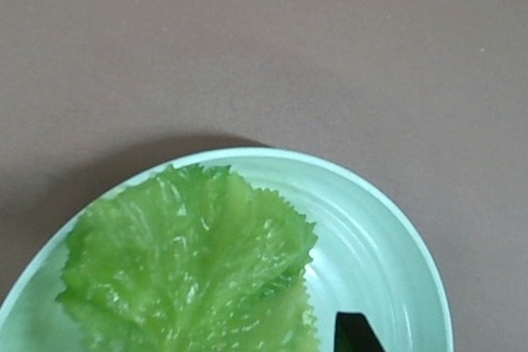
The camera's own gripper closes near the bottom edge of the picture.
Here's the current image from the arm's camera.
Q1. how far do the fingers have to go forward to get to the plate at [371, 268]
[A] 3 in [B] 7 in
A1. [A]

Q2. Do I correct left or right to get aligned with the plate?
[A] left [B] right
A2. [B]

